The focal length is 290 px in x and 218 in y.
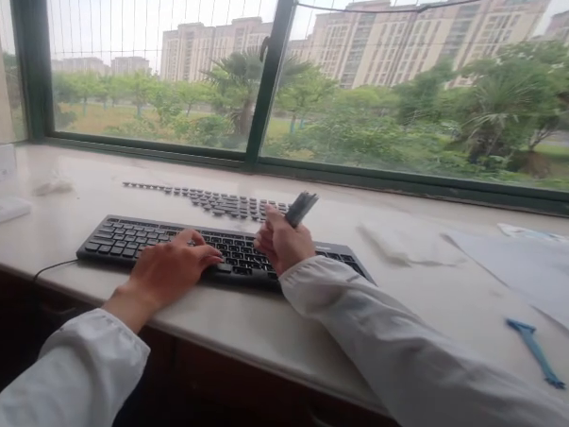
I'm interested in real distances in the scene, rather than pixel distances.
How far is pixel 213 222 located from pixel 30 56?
1.124 meters

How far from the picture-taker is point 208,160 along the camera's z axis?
0.943 metres

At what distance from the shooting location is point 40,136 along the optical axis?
3.017 ft

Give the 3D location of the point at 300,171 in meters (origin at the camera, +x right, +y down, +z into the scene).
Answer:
(0.052, -0.180, 1.041)

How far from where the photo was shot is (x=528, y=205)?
42.38 inches

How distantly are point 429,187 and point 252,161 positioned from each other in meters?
0.488

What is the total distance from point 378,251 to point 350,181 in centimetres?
46.3

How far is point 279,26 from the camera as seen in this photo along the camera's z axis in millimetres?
765

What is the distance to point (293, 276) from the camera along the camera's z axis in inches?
15.56

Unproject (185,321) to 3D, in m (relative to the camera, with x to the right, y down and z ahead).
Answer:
(-0.110, 0.164, 0.356)

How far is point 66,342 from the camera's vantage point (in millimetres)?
256

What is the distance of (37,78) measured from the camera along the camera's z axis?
0.800m

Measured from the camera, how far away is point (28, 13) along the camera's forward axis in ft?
2.126

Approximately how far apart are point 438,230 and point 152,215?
586 mm

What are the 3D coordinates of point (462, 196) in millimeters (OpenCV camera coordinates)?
(435, -77, 1042)

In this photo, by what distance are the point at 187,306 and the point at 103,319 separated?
0.364 feet

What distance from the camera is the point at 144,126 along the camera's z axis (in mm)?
5537
